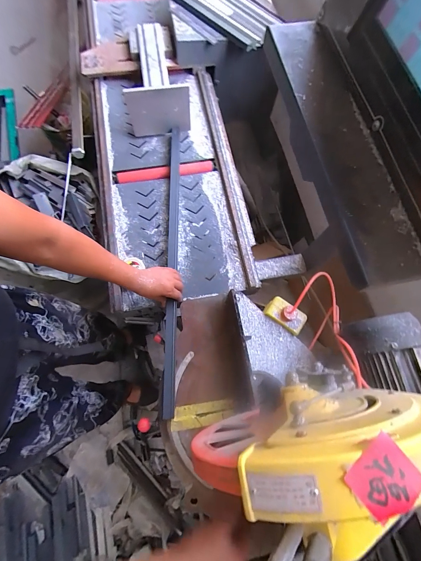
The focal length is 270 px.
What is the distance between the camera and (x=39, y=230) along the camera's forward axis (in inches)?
15.47

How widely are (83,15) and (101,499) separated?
2003 millimetres

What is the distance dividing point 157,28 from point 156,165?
52.7cm

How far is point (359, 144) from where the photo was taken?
0.30 m

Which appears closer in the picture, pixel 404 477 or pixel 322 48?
pixel 404 477

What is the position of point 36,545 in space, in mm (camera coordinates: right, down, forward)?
(-696, 1057, 1074)

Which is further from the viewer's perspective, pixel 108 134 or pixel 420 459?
pixel 108 134

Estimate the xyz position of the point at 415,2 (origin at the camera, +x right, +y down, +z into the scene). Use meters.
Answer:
(0.182, -0.247, 0.241)

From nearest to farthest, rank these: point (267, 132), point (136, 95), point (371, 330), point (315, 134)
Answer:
1. point (315, 134)
2. point (371, 330)
3. point (136, 95)
4. point (267, 132)

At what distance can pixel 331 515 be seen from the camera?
0.708 ft

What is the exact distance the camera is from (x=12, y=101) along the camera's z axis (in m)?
1.74

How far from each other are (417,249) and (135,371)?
1.27m

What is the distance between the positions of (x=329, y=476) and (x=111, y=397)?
879mm

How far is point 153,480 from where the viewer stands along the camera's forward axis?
119.2cm

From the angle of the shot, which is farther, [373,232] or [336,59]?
[336,59]

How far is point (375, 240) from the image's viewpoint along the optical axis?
0.27 metres

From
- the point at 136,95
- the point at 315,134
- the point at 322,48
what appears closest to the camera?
the point at 315,134

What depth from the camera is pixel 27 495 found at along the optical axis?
1.15 metres

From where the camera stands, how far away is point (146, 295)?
64.6 centimetres

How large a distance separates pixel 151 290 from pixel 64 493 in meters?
1.14

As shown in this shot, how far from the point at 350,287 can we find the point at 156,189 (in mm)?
624

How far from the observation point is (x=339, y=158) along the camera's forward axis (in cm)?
29.1

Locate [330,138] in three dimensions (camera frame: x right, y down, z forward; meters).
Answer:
(0.134, -0.159, 0.301)
